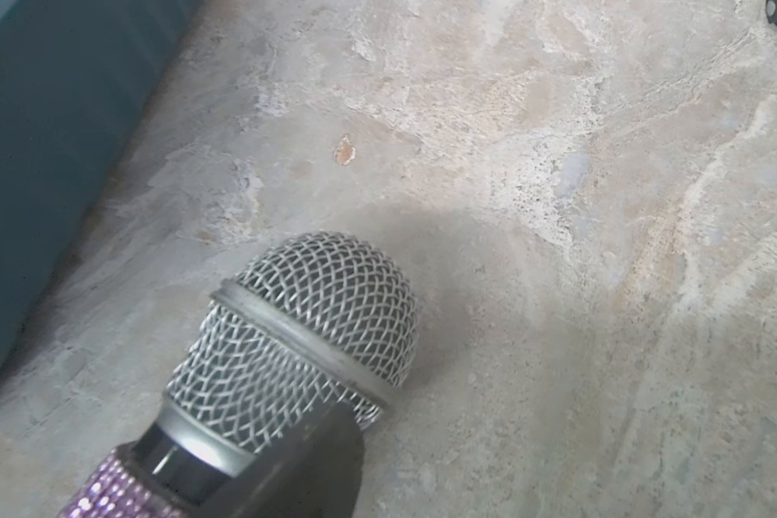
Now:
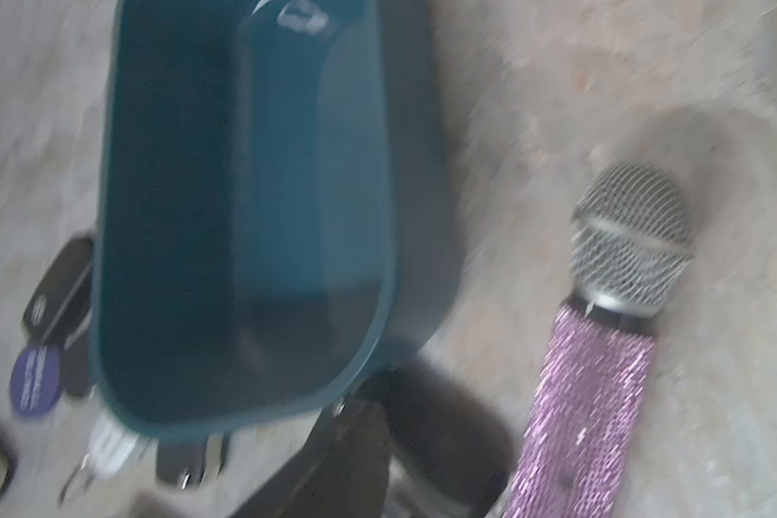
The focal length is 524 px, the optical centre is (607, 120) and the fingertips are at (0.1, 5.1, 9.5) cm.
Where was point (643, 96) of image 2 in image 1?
[415, 186]
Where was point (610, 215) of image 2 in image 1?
[277, 298]
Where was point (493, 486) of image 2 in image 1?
out of view
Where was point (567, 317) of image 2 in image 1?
[116, 472]
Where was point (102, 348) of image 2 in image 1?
out of view
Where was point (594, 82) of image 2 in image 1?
[359, 156]
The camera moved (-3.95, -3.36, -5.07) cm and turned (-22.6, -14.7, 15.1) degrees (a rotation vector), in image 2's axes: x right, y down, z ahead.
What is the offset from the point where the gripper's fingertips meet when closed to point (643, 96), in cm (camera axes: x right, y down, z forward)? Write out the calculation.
Match in image 1: (415, 186)
Lens distortion: small
With the camera's turn undone = (415, 186) rotated by (22.6, 14.7, -15.1) degrees = (551, 8)
Parallax in x = 551 - 643 = -92 px
Pixels from centre = 551 - 607 = -56 px
Depth = (focal length * move right - pixels from centre * move ahead) / parallax = (524 * (-3.95) - (-56) * (-5.07)) / (-92) = (-2069.8 - 283.92) / (-92) = -2353.72 / (-92) = 25.6 cm
Right of the camera = (x - centre x) * depth / focal length = (643 - 607) * 25.6 / 524 = 1.8 cm
Down from the camera = (y - centre y) * depth / focal length = (96 - 120) * 25.6 / 524 = -1.2 cm
Offset = (right, down, depth) - fingertips = (1.8, -1.2, 25.6) - (0.1, 5.1, 9.5) = (1.7, -6.3, 16.1) cm
Would closing now pinch that exact spot? no
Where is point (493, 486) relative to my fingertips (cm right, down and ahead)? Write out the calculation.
Match in image 1: out of view, so can't triangulate
Depth by eye ≈ 22.6 cm
Right of the camera ≈ -4.9 cm
Down from the camera ≈ 14.7 cm
Offset = (right, down, depth) - fingertips = (-4.9, 14.7, 22.6) - (0.1, 5.1, 9.5) = (-5.0, 9.6, 13.1) cm
Would closing now pinch that exact spot? no
